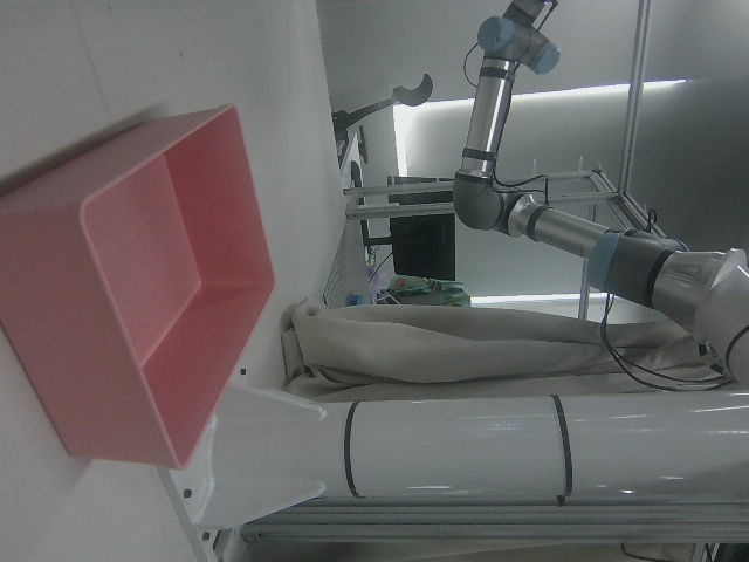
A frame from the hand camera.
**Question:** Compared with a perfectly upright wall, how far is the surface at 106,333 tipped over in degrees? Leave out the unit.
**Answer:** 2

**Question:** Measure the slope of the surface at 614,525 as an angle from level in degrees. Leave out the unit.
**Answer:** 86

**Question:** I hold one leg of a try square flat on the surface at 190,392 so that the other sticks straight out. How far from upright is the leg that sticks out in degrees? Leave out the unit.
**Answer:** 89

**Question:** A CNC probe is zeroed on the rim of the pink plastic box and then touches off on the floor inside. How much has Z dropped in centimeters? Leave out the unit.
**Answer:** 9.7

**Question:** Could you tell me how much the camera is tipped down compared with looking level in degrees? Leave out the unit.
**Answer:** 7

